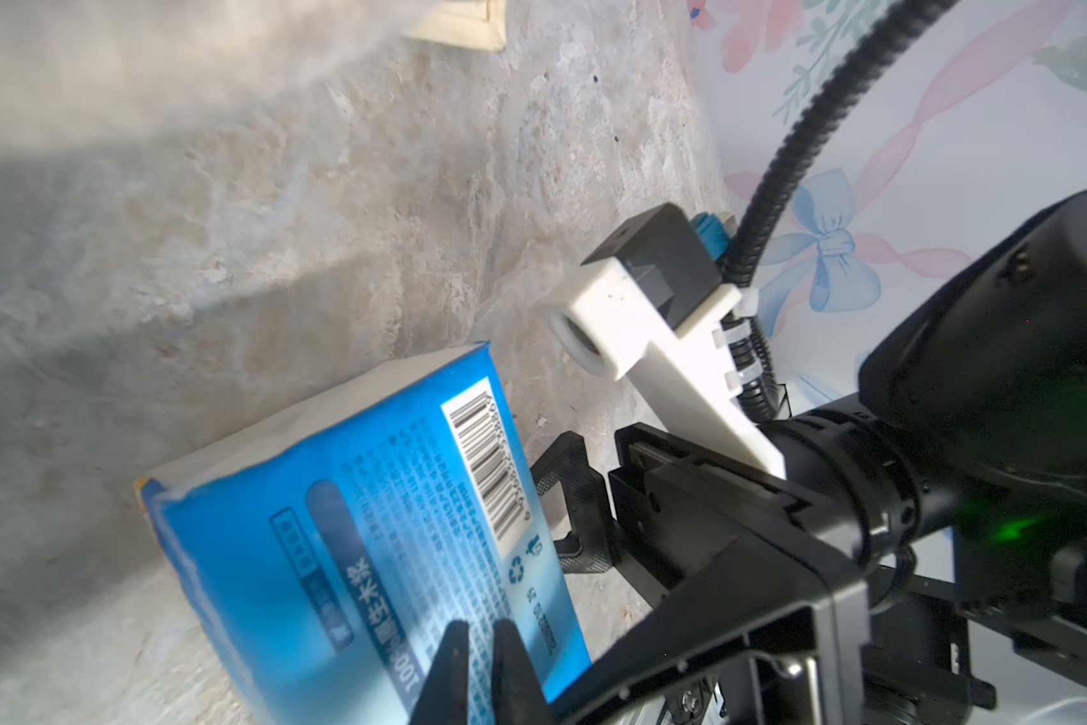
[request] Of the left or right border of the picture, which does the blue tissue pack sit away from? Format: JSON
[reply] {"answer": "right"}
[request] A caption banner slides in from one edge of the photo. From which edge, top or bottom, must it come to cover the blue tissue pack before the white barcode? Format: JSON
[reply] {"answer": "bottom"}
